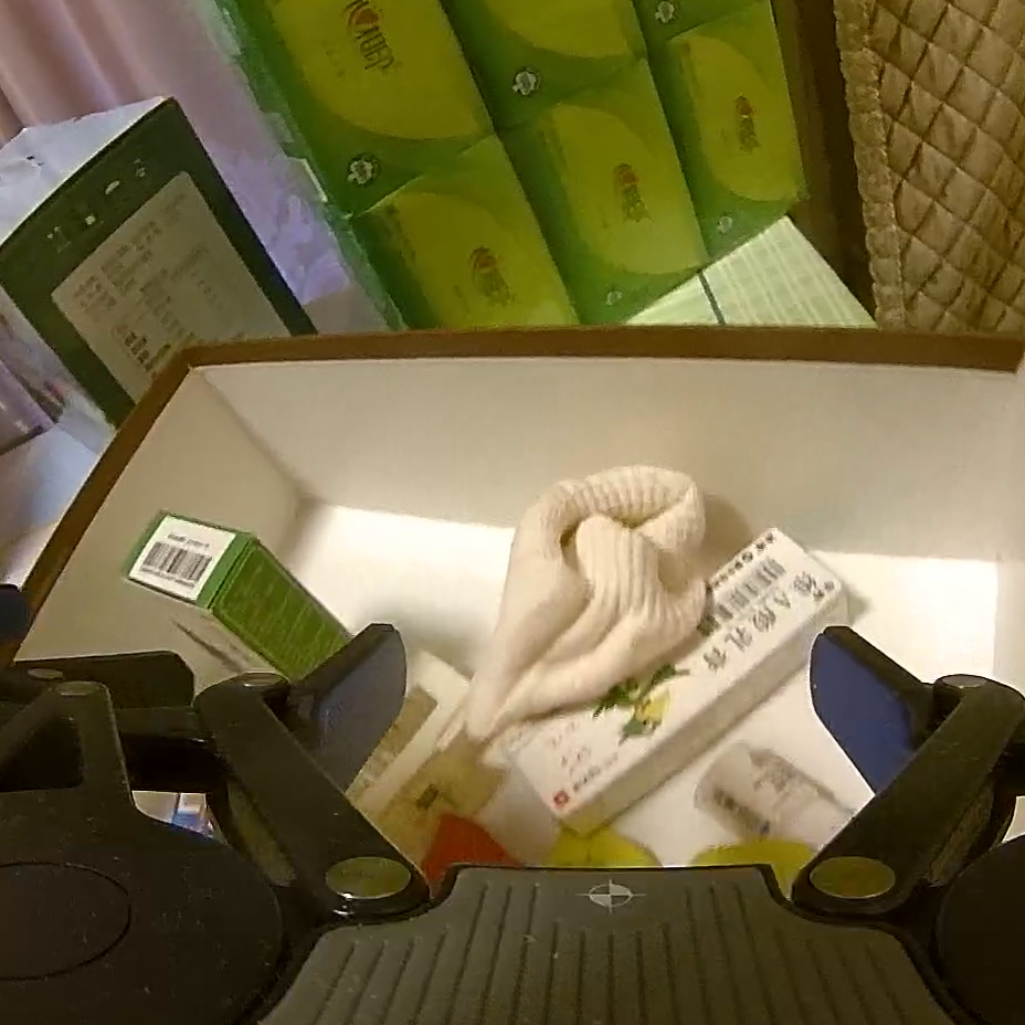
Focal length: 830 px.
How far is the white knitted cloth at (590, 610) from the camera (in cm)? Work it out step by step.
True size ≈ 6.2 cm
Opposite edges: (504, 586), (689, 639)
Size in the image = √((689 - 504)² + (639 - 586)²) = 192 px
Depth = focal length · true size / size in the image = 830 · 6.2 / 192 = 26.8 cm
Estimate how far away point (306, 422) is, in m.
0.350
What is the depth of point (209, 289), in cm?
38.6
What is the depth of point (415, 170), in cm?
33.7
